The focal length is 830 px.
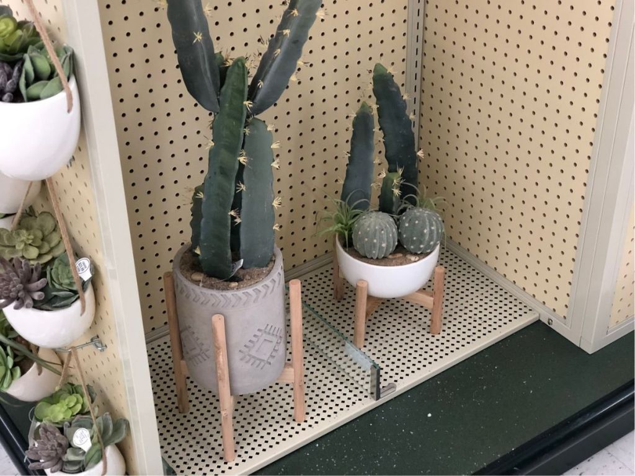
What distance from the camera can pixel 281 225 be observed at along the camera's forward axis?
173 centimetres

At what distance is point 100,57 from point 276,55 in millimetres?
320

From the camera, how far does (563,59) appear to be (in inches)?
56.4

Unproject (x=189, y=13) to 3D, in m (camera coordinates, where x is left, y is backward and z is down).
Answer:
(0.17, -1.10, -0.30)

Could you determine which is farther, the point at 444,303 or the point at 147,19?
the point at 444,303

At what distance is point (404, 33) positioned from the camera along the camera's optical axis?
5.57 ft

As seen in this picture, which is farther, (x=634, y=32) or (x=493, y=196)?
(x=493, y=196)

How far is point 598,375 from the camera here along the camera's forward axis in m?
1.57

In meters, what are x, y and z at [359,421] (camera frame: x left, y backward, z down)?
(-0.08, -1.49, 0.33)

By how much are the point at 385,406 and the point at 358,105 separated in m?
0.61

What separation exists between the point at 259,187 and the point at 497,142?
610 millimetres

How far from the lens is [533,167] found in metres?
1.58

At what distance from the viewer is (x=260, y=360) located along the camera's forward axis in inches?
53.4

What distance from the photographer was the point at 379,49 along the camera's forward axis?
1669 mm

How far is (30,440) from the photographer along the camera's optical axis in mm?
1271

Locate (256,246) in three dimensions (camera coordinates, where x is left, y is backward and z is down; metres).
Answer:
(0.10, -1.30, 0.01)

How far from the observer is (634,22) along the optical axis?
4.17 feet

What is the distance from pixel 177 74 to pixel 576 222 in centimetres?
77

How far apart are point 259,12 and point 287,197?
40cm

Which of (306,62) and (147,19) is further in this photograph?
(306,62)

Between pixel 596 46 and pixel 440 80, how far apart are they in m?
0.42
